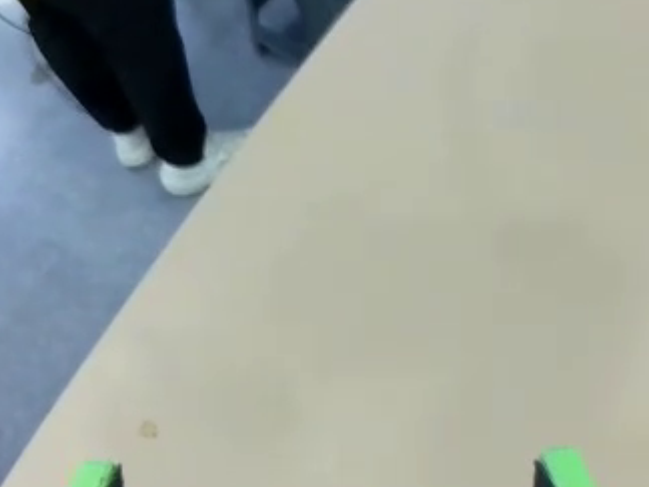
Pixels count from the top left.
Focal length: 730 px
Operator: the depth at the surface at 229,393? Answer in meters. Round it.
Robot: 0.66 m
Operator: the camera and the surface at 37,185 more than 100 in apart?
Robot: Nope
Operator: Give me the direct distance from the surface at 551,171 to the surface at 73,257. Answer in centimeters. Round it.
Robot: 144 cm
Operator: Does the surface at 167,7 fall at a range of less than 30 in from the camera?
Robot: Nope
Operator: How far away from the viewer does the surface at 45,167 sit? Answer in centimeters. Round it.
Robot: 197 cm
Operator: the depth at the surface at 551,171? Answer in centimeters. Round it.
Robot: 69 cm
